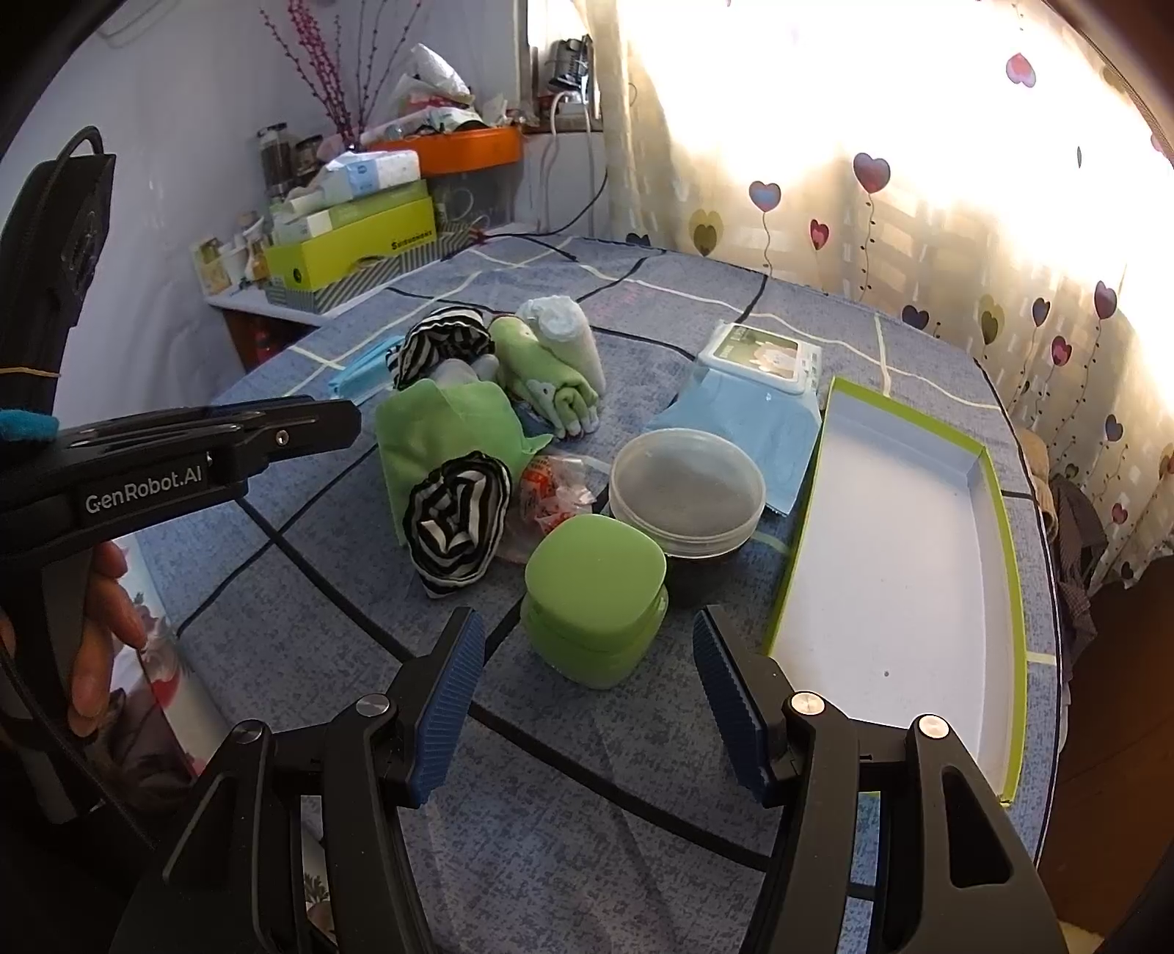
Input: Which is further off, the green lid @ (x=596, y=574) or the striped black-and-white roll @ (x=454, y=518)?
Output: the striped black-and-white roll
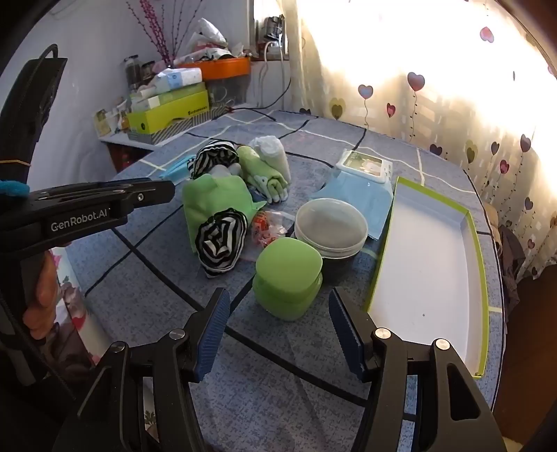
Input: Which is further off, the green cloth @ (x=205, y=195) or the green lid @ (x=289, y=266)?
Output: the green cloth
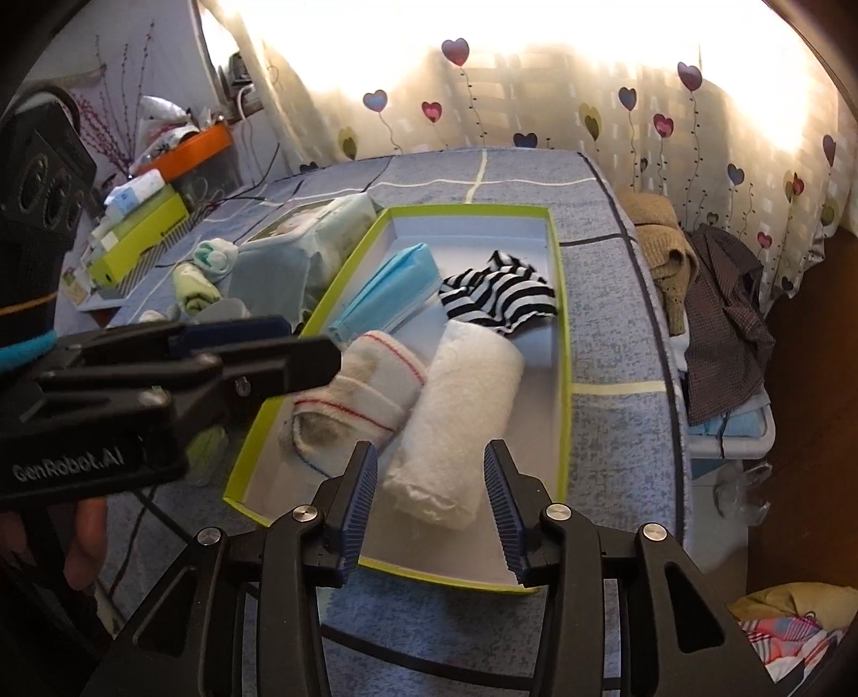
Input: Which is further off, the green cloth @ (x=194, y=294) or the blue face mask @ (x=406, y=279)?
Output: the green cloth
